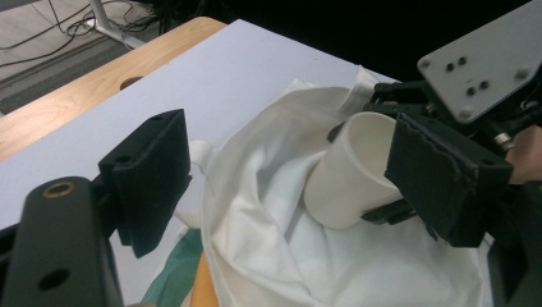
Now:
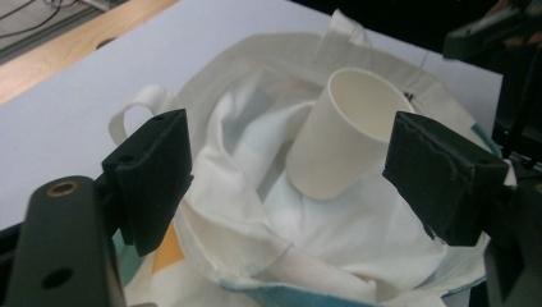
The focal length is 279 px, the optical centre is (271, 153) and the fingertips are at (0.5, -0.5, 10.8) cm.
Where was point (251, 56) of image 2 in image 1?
[285, 108]
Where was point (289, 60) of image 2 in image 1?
[317, 111]
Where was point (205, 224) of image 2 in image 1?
[243, 282]
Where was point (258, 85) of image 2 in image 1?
[287, 133]
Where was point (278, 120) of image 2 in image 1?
[302, 167]
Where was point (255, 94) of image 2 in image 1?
[284, 142]
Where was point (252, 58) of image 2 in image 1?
[286, 109]
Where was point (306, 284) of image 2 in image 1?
out of view
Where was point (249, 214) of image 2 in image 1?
[282, 267]
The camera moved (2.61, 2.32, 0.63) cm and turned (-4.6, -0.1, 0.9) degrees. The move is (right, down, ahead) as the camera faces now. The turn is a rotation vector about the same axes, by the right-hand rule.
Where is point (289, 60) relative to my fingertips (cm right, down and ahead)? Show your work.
Match in image 1: (317, 111)
Lens distortion: small
With the camera's turn undone = (317, 111) rotated by (4.6, 0.1, -0.9) degrees = (317, 87)
Parallax in x = 317 - 289 = 28 px
Pixels from centre = 317 - 271 = 46 px
Depth = (focal length * move right - pixels from centre * move ahead) / parallax = (279 * 2.61 - 46 * 0.63) / 28 = (728.19 - 28.98) / 28 = 699.21 / 28 = 25.0 cm
Right of the camera = (x - centre x) * depth / focal length = (289 - 271) * 25.0 / 279 = 1.6 cm
Down from the camera = (y - centre y) * depth / focal length = (60 - 153) * 25.0 / 279 = -8.3 cm
From the fingertips = (right, down, depth) - fingertips = (1.6, -8.3, 25.0) - (0.5, -0.5, 10.8) = (1.1, -7.8, 14.2) cm
Between the fingers? no
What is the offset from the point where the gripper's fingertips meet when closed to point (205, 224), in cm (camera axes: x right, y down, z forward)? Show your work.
Match in image 1: (243, 282)
Lens distortion: small
With the camera's turn undone = (243, 282) rotated by (4.6, 0.1, -0.9) degrees = (246, 256)
Parallax in x = 246 - 205 = 41 px
Pixels from centre = 246 - 271 = -25 px
Depth = (focal length * move right - pixels from centre * move ahead) / parallax = (279 * 2.61 - (-25) * 0.63) / 41 = (728.19 - (-15.75)) / 41 = 743.94 / 41 = 18.1 cm
Right of the camera = (x - centre x) * depth / focal length = (205 - 271) * 18.1 / 279 = -4.3 cm
Down from the camera = (y - centre y) * depth / focal length = (224 - 153) * 18.1 / 279 = 4.6 cm
From the fingertips = (right, down, depth) - fingertips = (-4.3, 4.6, 18.1) - (0.5, -0.5, 10.8) = (-4.8, 5.1, 7.3) cm
Between the fingers? no
